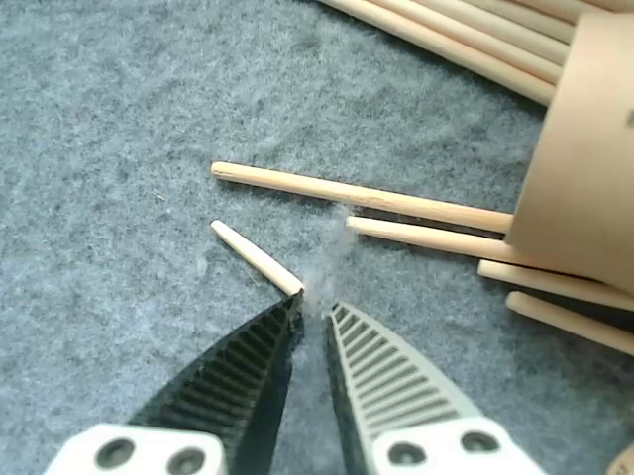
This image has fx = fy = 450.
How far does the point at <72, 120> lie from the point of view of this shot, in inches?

6.5 inches

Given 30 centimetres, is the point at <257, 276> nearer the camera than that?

yes

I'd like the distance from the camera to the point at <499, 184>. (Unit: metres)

0.135 metres

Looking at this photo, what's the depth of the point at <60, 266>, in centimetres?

16.0 centimetres

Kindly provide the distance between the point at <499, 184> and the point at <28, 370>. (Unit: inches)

6.7 inches

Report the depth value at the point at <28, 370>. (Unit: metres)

0.158 metres

